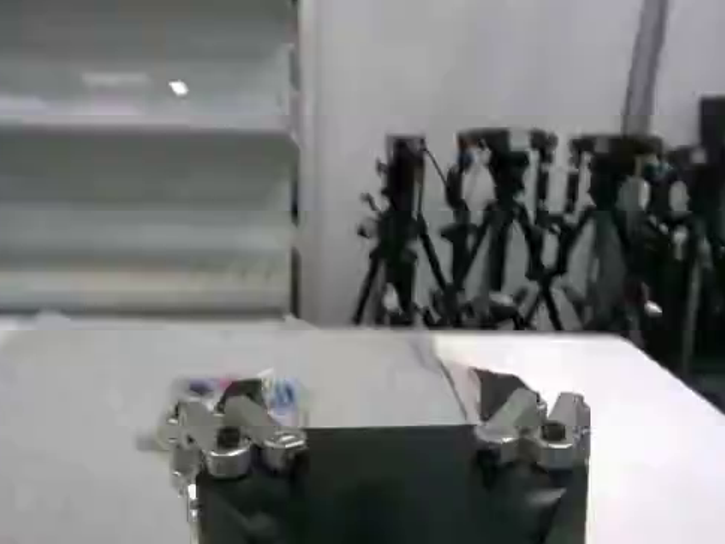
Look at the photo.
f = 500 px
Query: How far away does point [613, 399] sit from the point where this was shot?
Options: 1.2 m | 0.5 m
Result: 0.5 m
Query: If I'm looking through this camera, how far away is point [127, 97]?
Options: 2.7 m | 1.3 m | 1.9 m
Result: 1.3 m
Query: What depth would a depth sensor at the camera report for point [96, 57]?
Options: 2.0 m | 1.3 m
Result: 1.3 m
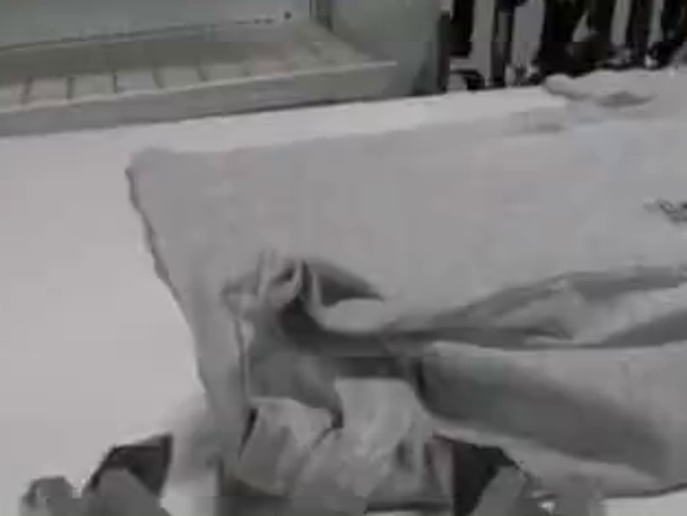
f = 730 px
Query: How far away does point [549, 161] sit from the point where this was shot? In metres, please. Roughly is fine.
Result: 0.5 m
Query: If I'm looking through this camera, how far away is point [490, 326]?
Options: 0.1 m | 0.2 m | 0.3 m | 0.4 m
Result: 0.3 m
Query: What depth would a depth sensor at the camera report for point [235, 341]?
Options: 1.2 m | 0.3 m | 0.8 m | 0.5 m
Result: 0.3 m
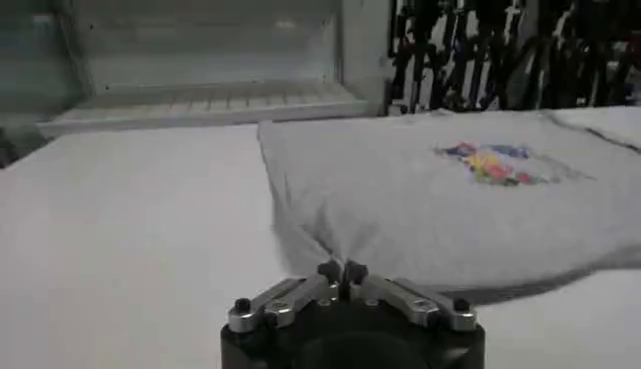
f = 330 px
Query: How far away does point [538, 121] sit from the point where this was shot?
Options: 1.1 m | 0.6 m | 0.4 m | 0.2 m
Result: 0.6 m
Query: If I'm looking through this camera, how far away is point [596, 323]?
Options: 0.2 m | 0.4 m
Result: 0.2 m
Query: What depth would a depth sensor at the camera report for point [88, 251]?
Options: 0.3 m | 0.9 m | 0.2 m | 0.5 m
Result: 0.3 m
